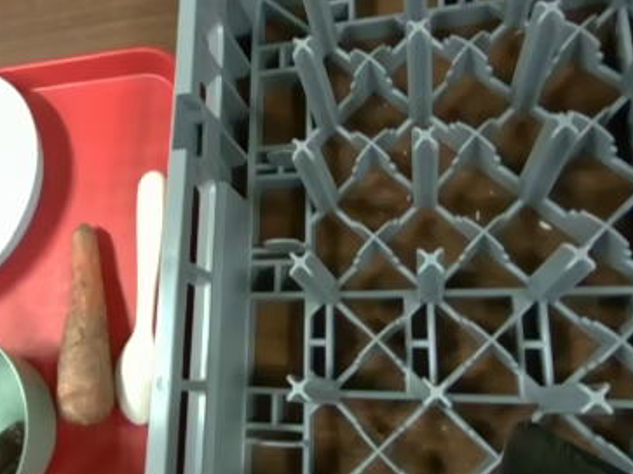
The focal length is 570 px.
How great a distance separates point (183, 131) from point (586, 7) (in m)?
0.236

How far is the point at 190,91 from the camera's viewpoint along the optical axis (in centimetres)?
26.5

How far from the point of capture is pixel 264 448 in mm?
303

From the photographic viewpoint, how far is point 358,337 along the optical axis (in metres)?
0.306

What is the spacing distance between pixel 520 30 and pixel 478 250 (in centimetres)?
13.0

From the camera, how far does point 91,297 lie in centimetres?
33.1

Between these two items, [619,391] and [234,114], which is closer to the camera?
[619,391]

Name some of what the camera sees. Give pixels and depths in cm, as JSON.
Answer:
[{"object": "dishwasher rack", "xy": [468, 190], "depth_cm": 32.2}]

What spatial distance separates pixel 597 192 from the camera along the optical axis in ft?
1.016

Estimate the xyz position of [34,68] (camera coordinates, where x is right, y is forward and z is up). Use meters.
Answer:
(-0.213, 0.401, 0.127)

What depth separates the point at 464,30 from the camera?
34.8 cm

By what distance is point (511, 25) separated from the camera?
13.23 inches

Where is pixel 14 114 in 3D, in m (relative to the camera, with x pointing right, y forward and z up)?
(-0.221, 0.387, 0.090)

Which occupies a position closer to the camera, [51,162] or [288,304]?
[288,304]

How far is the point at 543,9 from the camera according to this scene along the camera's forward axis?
252 mm

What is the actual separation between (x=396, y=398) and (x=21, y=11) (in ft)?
1.373

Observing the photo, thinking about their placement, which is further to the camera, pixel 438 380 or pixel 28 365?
pixel 28 365

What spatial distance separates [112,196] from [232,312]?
0.458ft
